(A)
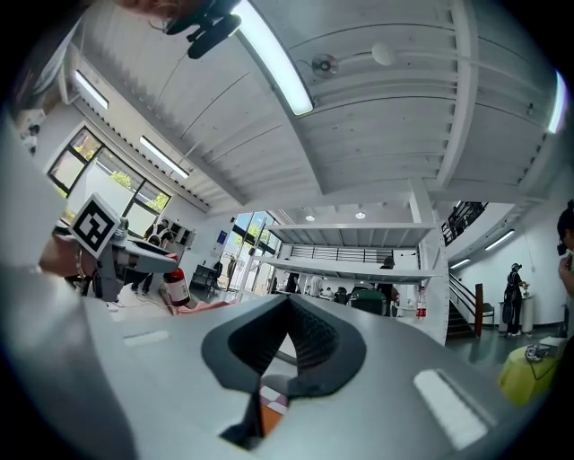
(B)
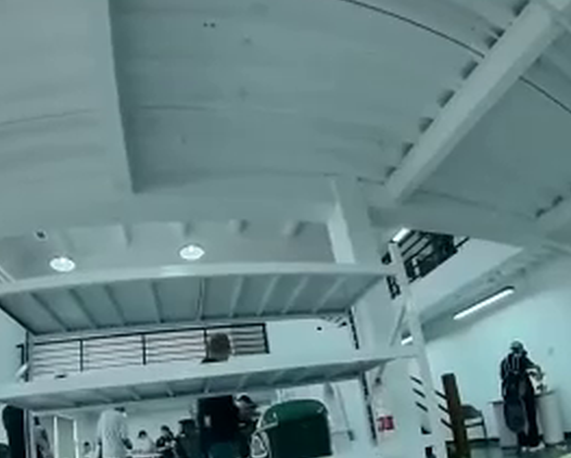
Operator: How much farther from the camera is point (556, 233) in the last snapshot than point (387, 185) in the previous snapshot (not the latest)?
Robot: 1.47 m
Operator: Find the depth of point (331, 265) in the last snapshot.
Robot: 1.51 m
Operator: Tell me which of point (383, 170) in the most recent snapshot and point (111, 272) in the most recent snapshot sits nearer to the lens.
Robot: Point (111, 272) in the most recent snapshot
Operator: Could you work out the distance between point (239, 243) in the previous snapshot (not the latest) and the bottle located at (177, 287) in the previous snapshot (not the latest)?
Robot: 5.65 m
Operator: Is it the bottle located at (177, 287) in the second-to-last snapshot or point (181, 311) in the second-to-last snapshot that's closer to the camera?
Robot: The bottle located at (177, 287) in the second-to-last snapshot
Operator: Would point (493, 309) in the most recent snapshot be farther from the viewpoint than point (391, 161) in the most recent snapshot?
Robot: Yes
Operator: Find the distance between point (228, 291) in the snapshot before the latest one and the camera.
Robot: 4.76 m
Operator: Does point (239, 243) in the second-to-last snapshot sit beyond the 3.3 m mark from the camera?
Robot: Yes
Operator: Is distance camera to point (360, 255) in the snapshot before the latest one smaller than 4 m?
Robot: No
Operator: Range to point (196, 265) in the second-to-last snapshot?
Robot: 3.41 m
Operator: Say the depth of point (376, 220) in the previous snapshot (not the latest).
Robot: 5.62 m
